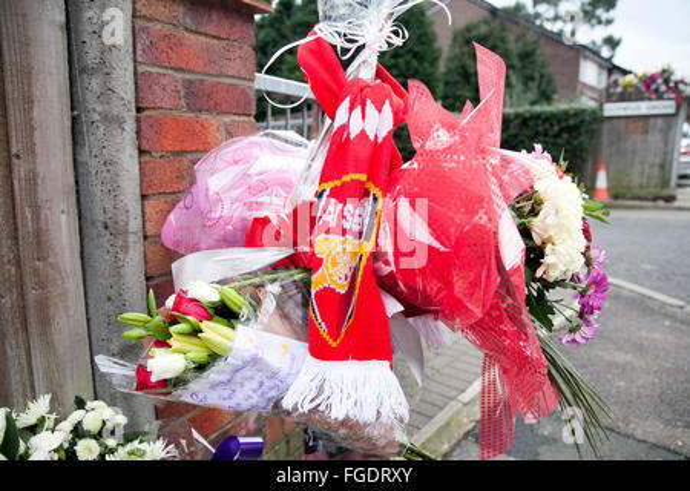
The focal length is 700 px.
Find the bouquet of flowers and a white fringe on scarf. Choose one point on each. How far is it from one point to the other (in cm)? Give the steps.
Bouquet of flowers: pixel (563, 270), depth ≈ 102.9 cm
White fringe on scarf: pixel (348, 392), depth ≈ 99.3 cm
Gap across the image ≈ 35.9 cm
Depth gap = 102.9 − 99.3 = 3.6 cm
Straight-line distance = √(gap across the image² + depth gap²) = √(35.9² + 3.6²) = 36.1 cm
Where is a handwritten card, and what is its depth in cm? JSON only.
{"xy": [249, 373], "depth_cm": 101.1}
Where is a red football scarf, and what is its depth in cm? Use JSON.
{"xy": [348, 247], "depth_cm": 102.9}
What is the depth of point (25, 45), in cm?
121.6
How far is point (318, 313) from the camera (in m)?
1.031
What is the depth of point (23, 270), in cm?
126.0
